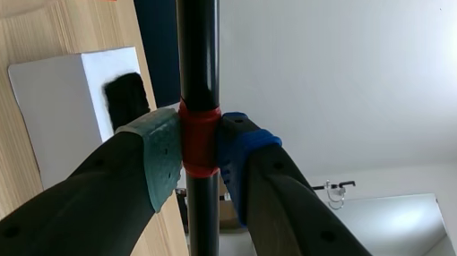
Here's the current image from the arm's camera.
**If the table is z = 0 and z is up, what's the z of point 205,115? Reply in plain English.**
It's 0.224 metres up.

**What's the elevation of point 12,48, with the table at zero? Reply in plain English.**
It's 0.000 metres up.

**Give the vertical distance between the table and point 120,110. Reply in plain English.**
Its height is 0.081 metres.

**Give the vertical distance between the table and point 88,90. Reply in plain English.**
It's 0.075 metres up.

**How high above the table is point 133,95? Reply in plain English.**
Its height is 0.085 metres.

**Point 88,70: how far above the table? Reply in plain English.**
It's 0.077 metres up.

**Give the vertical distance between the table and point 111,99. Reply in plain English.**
It's 0.078 metres up.

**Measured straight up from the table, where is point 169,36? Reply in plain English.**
Its height is 0.024 metres.

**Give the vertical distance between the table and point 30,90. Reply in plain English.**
It's 0.018 metres up.

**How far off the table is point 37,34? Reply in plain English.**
Its height is 0.000 metres.

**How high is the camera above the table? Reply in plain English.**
The camera is at 0.256 metres.

